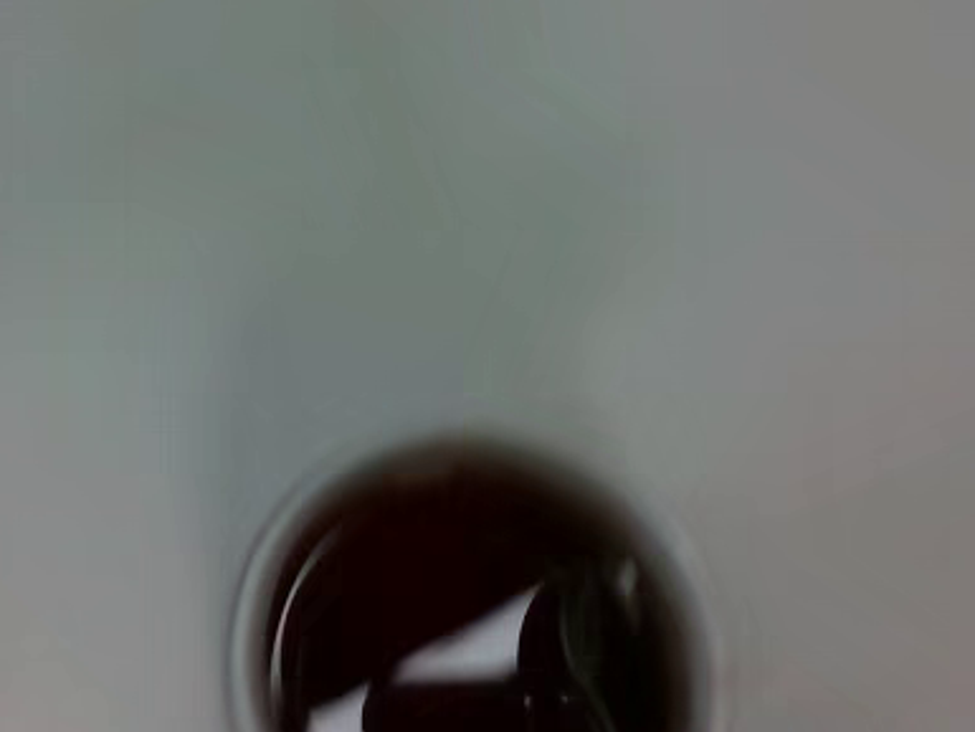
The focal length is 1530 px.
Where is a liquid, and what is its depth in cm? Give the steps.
Position in the image: (421, 634)
Opposite edges: (269, 623), (677, 623)
Apparent size = 677 - 269 = 408 px
True size ≈ 8.6 cm
Distance from the camera = focal length · true size / apparent size = 1530 · 8.6 / 408 = 32.2 cm
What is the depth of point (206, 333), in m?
0.353
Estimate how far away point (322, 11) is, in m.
0.380
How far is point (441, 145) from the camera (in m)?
0.366
